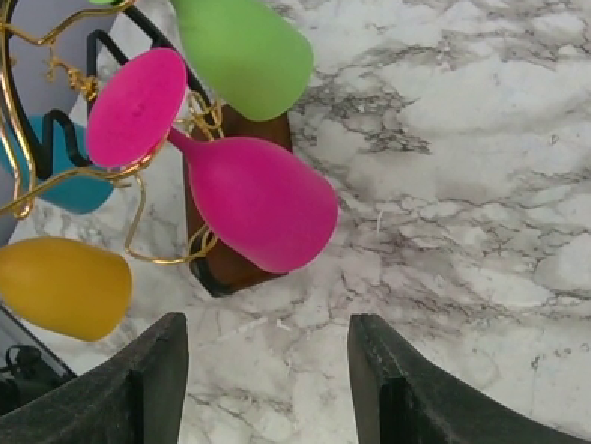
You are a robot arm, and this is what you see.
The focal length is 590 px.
Please tell me the depth of point x=6, y=357 as seen from the camera.
[1] 74 centimetres [2] 52 centimetres
[1] 74 centimetres

Range to point x=242, y=45?
[1] 27 centimetres [2] 72 centimetres [3] 44 centimetres
[3] 44 centimetres

Need depth of point x=251, y=110 from the camera.
[1] 30 centimetres [2] 18 centimetres [3] 49 centimetres
[3] 49 centimetres

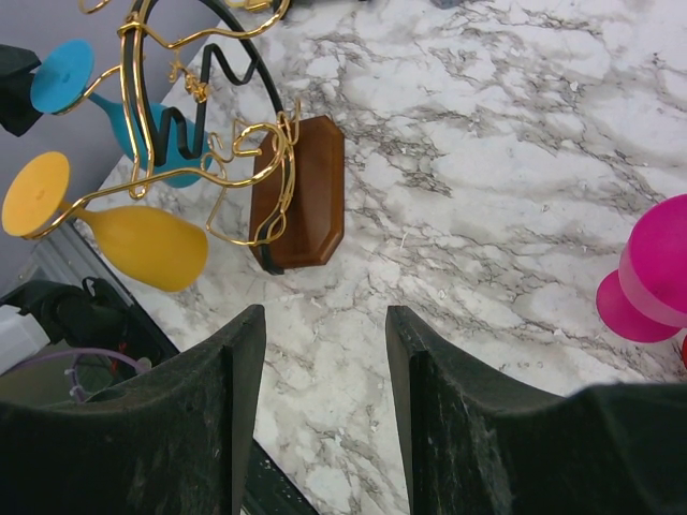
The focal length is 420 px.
Please tell me the depth of point x=448, y=226 as seen from the camera.
[1] 26 centimetres [2] 49 centimetres
[2] 49 centimetres

Range to point x=415, y=264?
[1] 33 centimetres [2] 49 centimetres
[2] 49 centimetres

Need depth of point x=572, y=391 from the camera.
[1] 184 centimetres [2] 86 centimetres [3] 394 centimetres [4] 40 centimetres
[4] 40 centimetres

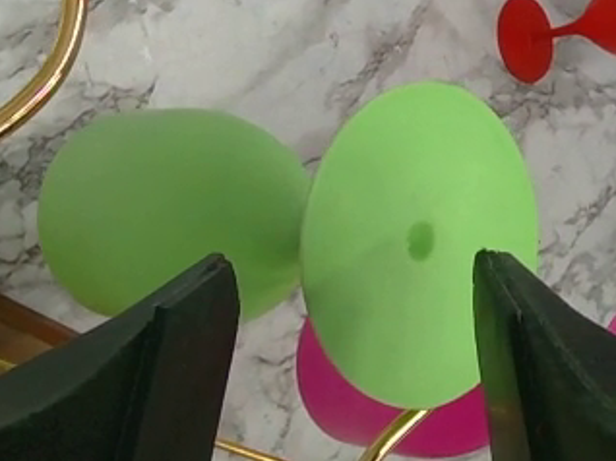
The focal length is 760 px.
Please tell me the depth of point x=148, y=8 as seen from the camera.
[1] 83 centimetres [2] 59 centimetres [3] 117 centimetres [4] 42 centimetres
[4] 42 centimetres

Range to point x=597, y=18?
[1] 54 centimetres [2] 25 centimetres
[1] 54 centimetres

Need depth of point x=496, y=409 from the camera.
[1] 12 centimetres [2] 17 centimetres [3] 26 centimetres [4] 38 centimetres
[1] 12 centimetres

